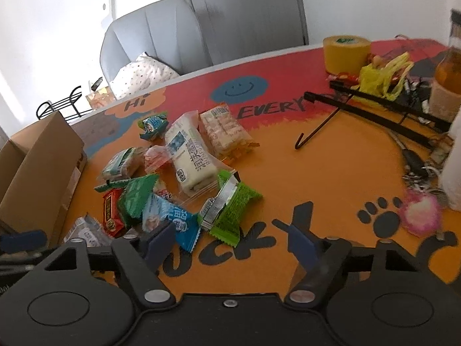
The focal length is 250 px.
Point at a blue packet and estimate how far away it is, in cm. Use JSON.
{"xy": [158, 209], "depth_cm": 21.0}
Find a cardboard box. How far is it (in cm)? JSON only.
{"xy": [25, 191], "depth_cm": 21.2}
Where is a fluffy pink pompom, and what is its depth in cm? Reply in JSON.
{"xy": [421, 214], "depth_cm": 16.0}
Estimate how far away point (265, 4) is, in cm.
155.0
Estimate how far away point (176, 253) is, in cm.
21.0
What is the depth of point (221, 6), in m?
1.558
